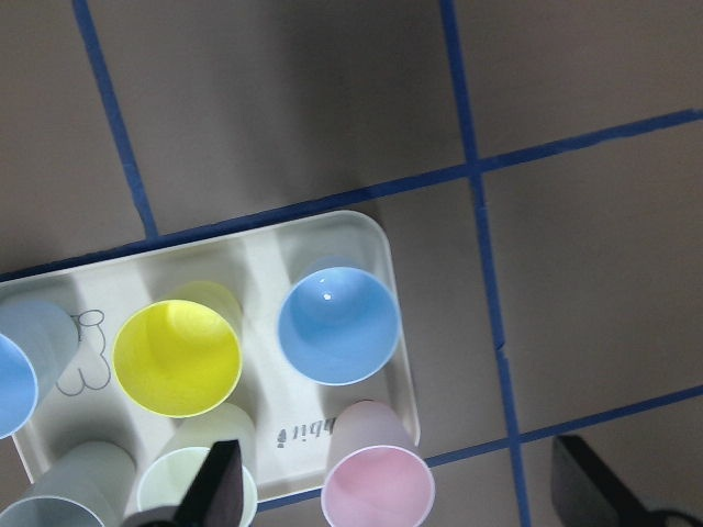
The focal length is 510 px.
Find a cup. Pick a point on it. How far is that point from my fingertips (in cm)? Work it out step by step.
Where the fingertips would meet: at (394, 448), depth ≈ 16.0 cm
Cup: at (379, 483), depth ≈ 35.9 cm
Forward = object depth − fingertip depth = 35.9 − 16.0 = 19.9 cm
Right of the fingertips ≈ 0.5 cm
Down from the fingertips ≈ 9.6 cm
Straight-line distance = √(forward² + right² + down²) = √(19.9² + 0.5² + 9.6²) = 22.1 cm
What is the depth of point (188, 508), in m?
0.111
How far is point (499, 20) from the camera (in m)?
0.357
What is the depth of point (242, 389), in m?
0.392
